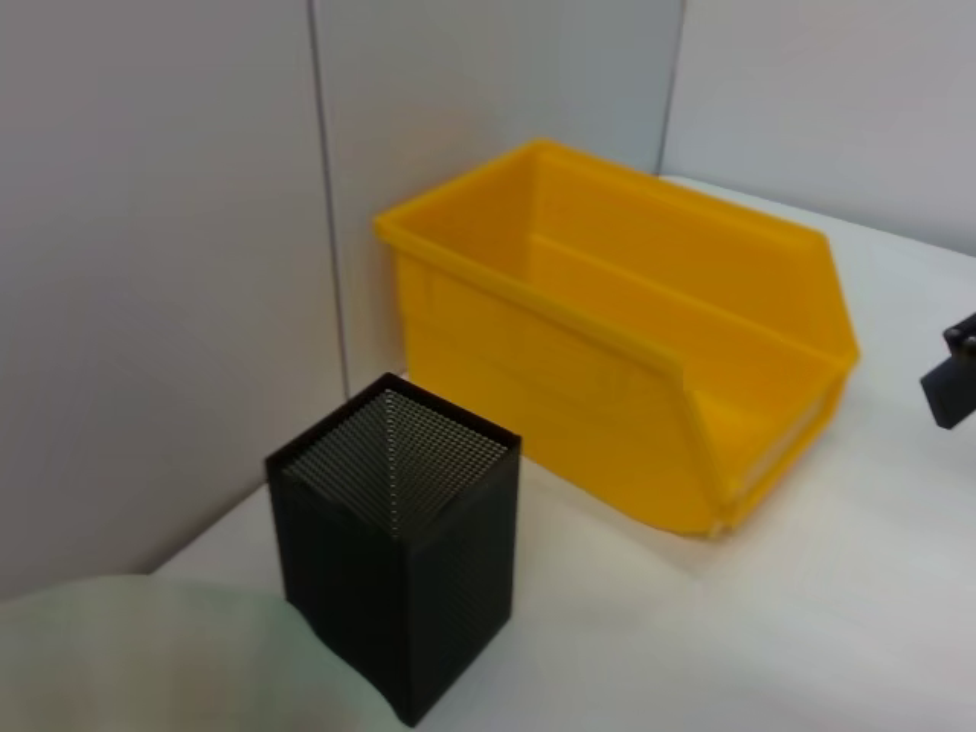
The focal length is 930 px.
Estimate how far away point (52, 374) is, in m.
0.356
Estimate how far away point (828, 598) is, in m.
0.438
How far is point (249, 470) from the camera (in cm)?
47.3
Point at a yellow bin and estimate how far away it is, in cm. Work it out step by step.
Pixel: (729, 362)
Endpoints: (397, 265), (831, 411)
Span in pixels = √((831 − 397)² + (411 − 265)²) = 458 px
True span ≈ 24.5 cm
Distance from the camera = focal length × true span / span in pixels = 930 × 24.5 / 458 = 49.7 cm
